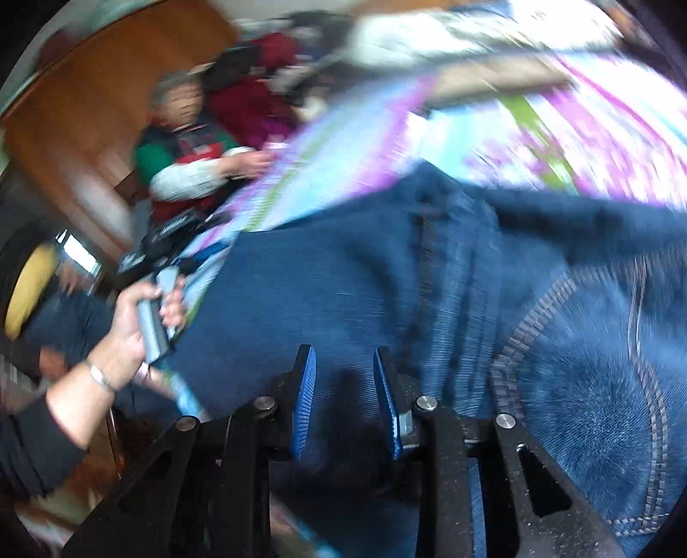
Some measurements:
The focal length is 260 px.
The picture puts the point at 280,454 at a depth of 63 mm.
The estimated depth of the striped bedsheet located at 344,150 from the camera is 491 mm.
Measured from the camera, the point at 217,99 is 896 mm away.
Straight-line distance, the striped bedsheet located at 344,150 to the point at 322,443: 516 mm.
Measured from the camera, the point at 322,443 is 122 mm away.
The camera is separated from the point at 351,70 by 1061 mm.
